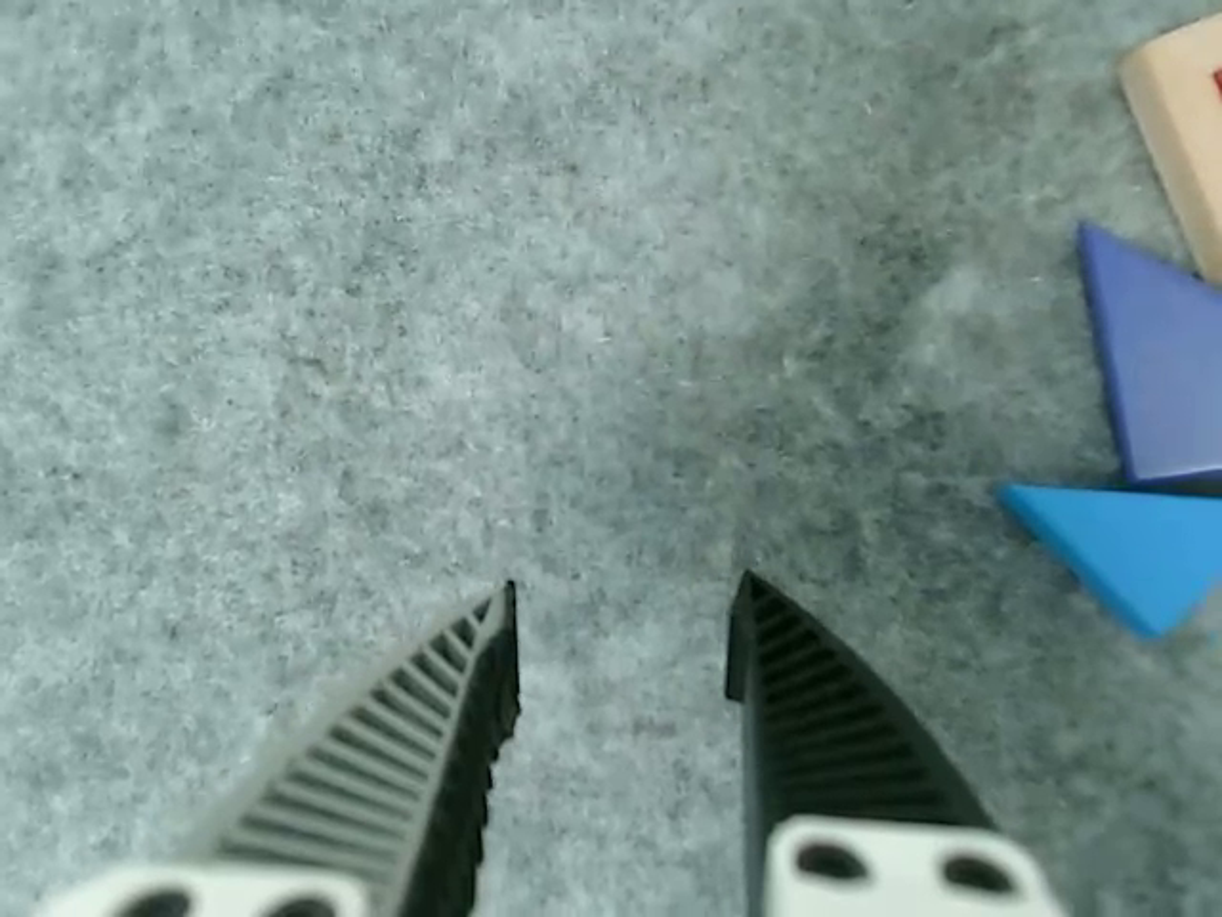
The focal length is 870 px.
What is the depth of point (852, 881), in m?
0.070
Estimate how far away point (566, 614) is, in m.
0.150
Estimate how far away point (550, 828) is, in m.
0.149
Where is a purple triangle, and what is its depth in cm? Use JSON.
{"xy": [1158, 373], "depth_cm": 13.5}
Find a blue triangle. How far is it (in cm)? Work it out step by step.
Pixel: (1127, 547)
Endpoints: (1106, 605), (1113, 489)
Apparent size = √((1113 − 1106)² + (605 − 489)²) = 116 px
True size ≈ 1.7 cm
Distance = focal length × true size ÷ apparent size = 870 × 1.7 ÷ 116 = 12.8 cm
